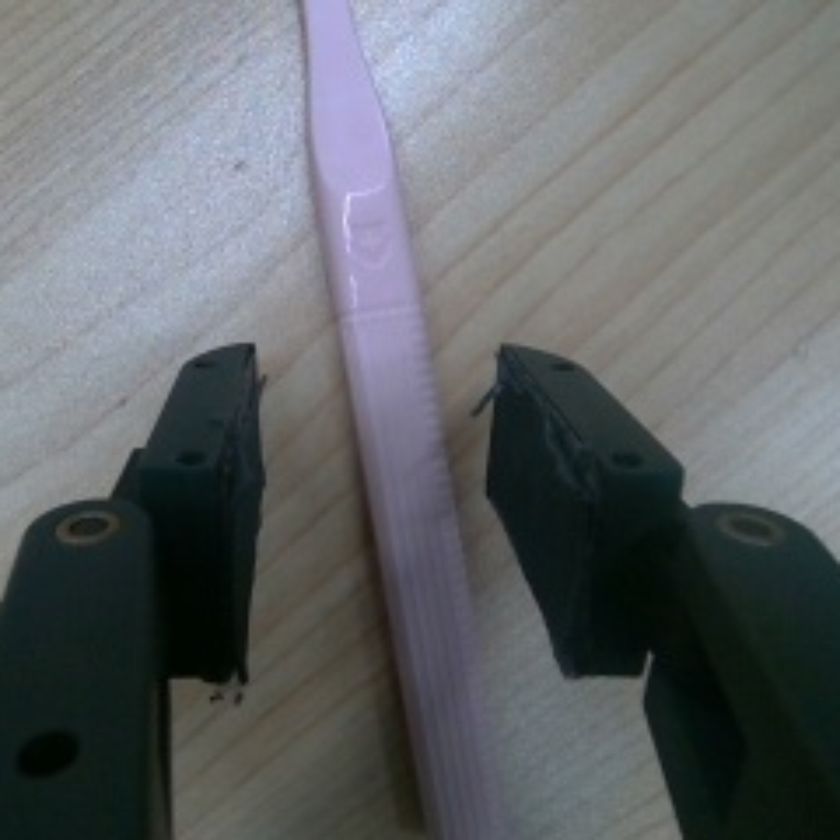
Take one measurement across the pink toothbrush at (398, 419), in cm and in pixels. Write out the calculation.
Real span ≈ 1.2 cm
Edges: (358, 426), (434, 413)
Span in the image = √((434 − 358)² + (426 − 413)²) = 77 px
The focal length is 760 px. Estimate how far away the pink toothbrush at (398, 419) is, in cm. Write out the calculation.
Distance = focal length × real span / span in the image = 760 × 1.2 / 77 = 11.8 cm
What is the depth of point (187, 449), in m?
0.076
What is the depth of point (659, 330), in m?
0.120
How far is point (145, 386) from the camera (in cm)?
11.7
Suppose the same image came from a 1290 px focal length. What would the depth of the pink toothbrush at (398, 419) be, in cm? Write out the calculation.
Distance = focal length × real span / span in the image = 1290 × 1.2 / 77 = 20.1 cm
